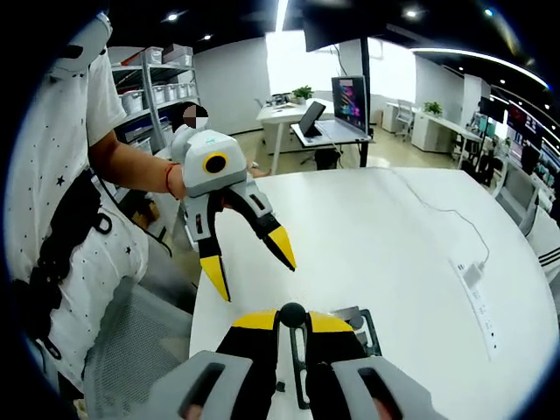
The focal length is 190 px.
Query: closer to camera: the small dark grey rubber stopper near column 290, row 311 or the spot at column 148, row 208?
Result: The small dark grey rubber stopper near column 290, row 311
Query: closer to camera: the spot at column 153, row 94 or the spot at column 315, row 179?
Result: The spot at column 315, row 179
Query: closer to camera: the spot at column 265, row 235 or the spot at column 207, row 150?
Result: The spot at column 207, row 150
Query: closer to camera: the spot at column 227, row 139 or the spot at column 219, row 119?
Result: The spot at column 227, row 139
